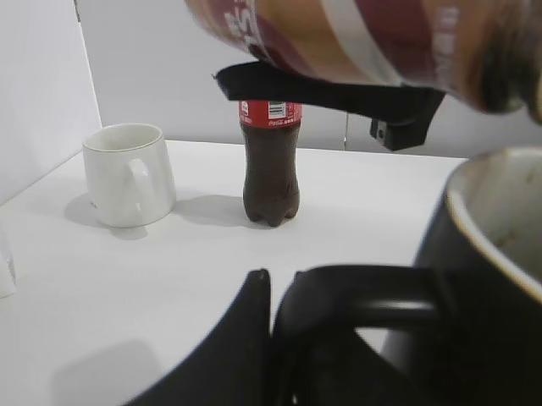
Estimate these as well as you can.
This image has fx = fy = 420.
**Question:** Estimate how far from the lens the spot at (x=90, y=257) is. Answer in mm.
**Answer:** around 397 mm

**Question:** Can you tell how far the spot at (x=502, y=199) is from the camera? Answer in mm.
**Answer:** around 111 mm

**Question:** i need the depth for the spot at (x=329, y=353)
Answer in mm.
**Answer:** around 76 mm

**Question:** How much farther away does the spot at (x=110, y=232) sit than the spot at (x=507, y=315)? Answer in mm.
**Answer:** around 365 mm

**Question:** From the camera, how far is the spot at (x=334, y=217)? Answer in mm.
**Answer:** around 456 mm

**Question:** How far from the camera would you say the spot at (x=101, y=147) is? Answer in mm.
**Answer:** around 447 mm

**Question:** If I drew a straight line from the spot at (x=101, y=147) to the spot at (x=90, y=257), how long would it be? Answer in mm.
**Answer:** around 121 mm

